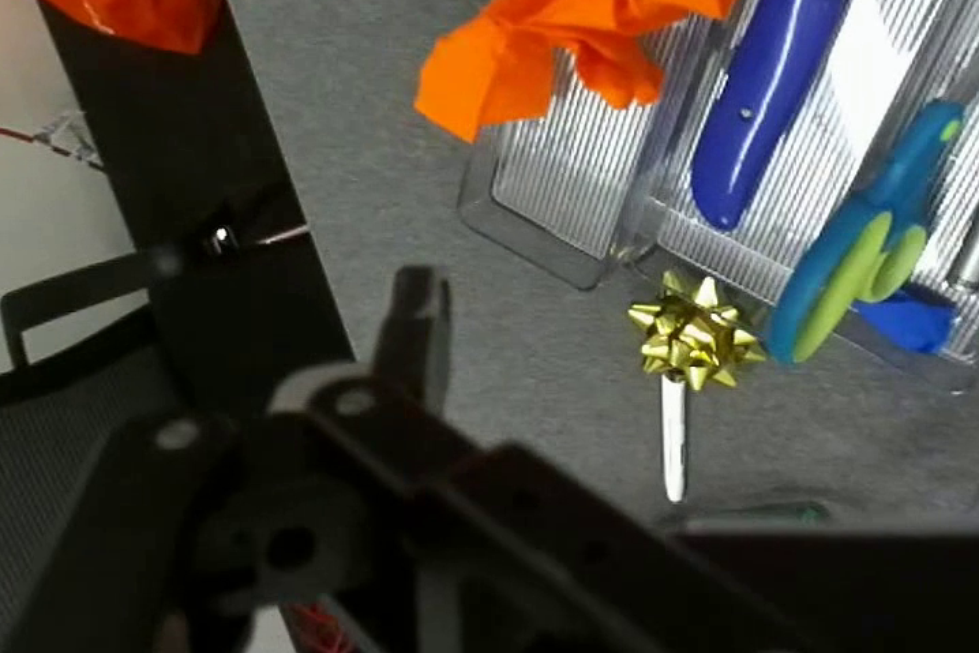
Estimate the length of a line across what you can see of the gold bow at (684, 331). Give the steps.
True size ≈ 6.1 cm
Opposite edges: (656, 297), (731, 388)
Size in pixels = √((731 - 656)² + (388 - 297)²) = 118 px
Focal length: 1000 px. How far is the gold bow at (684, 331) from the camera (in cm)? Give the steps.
Distance = focal length · true size / size in pixels = 1000 · 6.1 / 118 = 51.7 cm
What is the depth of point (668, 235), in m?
0.464
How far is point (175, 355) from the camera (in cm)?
128.0
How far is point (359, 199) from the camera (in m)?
0.609
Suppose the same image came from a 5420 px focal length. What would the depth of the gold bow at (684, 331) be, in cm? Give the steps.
Distance = focal length · true size / size in pixels = 5420 · 6.1 / 118 = 280.2 cm
